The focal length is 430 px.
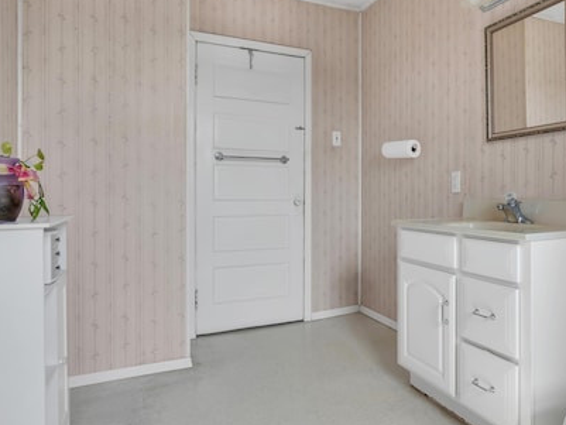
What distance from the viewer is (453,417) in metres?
1.88

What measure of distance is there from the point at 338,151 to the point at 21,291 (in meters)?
2.41

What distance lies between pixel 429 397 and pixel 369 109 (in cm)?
215

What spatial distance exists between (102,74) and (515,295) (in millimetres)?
2307

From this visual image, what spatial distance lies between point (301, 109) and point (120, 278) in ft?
5.63

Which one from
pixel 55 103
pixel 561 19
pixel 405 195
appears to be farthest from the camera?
pixel 405 195

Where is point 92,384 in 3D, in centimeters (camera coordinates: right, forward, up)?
(-98, 249, -90)

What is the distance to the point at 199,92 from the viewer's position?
121 inches

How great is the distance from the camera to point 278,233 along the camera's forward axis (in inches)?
130

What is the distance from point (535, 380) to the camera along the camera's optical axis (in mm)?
1409

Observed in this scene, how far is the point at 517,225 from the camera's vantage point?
180 cm

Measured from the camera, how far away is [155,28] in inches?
99.5

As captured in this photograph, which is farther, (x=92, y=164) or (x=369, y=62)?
(x=369, y=62)

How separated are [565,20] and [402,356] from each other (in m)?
1.72

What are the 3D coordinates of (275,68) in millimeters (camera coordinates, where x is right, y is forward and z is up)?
(-40, 3251, 1093)

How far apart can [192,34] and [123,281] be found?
1.68 m

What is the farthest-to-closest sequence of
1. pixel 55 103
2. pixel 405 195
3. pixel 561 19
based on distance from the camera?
pixel 405 195
pixel 55 103
pixel 561 19

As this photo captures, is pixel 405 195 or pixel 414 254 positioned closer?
pixel 414 254

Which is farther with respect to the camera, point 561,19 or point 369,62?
point 369,62

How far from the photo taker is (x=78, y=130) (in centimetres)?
244

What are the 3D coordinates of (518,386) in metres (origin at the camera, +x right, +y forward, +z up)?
(0.83, 1.45, -0.61)

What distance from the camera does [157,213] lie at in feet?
8.49

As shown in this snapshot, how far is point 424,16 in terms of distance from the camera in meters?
2.63
